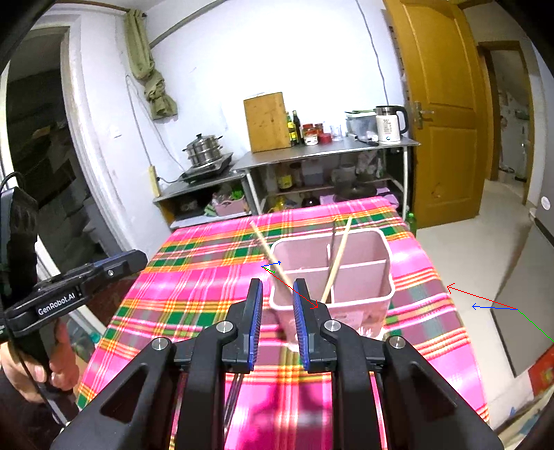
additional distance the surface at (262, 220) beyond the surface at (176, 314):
0.26 m
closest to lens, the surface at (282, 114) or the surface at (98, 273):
the surface at (98, 273)
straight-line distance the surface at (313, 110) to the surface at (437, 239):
1.38 m
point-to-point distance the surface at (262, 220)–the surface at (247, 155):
1.05 m
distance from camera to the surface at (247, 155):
1.54 m
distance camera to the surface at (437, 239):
1.30 m
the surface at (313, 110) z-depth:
1.41 m
